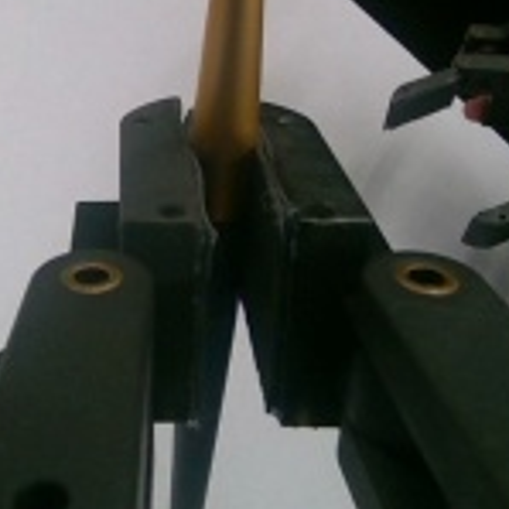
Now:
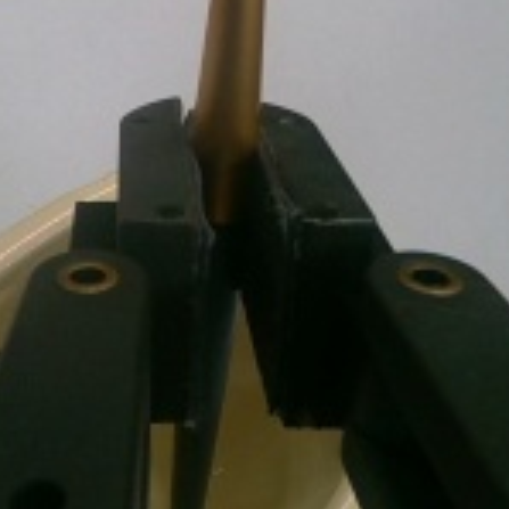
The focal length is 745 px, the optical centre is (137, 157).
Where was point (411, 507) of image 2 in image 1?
on the gripper
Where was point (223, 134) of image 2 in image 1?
on the gripper
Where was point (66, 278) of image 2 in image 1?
on the gripper
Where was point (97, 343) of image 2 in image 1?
on the gripper
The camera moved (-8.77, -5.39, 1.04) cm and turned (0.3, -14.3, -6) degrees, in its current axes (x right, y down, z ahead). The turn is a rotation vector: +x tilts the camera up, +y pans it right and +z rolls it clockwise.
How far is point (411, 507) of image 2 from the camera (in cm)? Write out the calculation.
In image 1: it moves with the camera, so can't triangulate
Estimated depth ~ 6.6 cm
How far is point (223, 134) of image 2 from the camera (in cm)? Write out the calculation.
In image 1: it moves with the camera, so can't triangulate
Estimated depth ~ 9.6 cm
